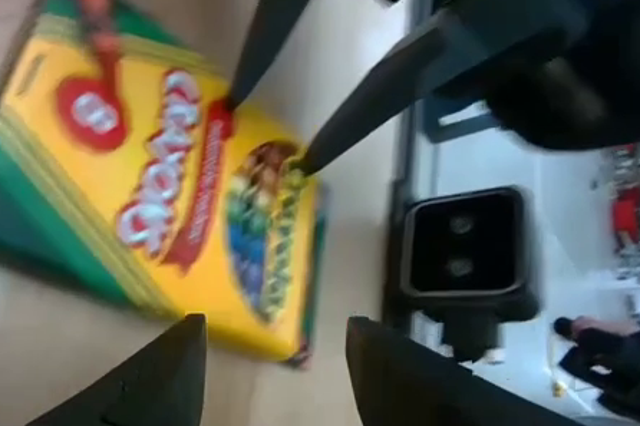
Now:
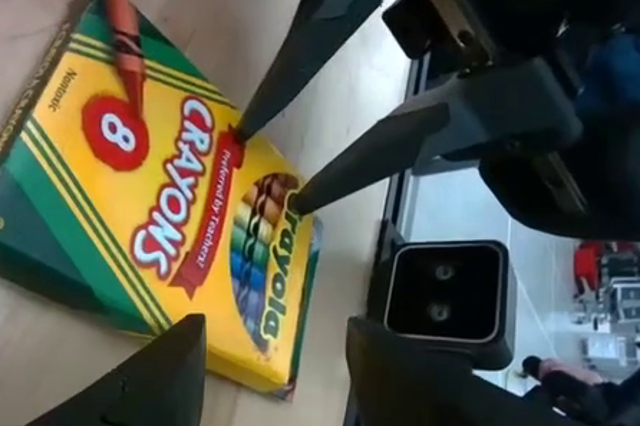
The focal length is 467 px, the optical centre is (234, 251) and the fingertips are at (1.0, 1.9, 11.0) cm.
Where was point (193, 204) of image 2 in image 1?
[181, 180]
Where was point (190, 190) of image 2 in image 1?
[177, 165]
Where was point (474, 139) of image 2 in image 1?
[473, 60]
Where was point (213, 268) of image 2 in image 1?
[208, 244]
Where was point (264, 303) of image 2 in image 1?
[267, 275]
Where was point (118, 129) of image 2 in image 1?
[94, 110]
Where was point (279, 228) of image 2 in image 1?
[279, 197]
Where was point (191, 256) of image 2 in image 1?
[183, 233]
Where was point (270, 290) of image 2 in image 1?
[273, 261]
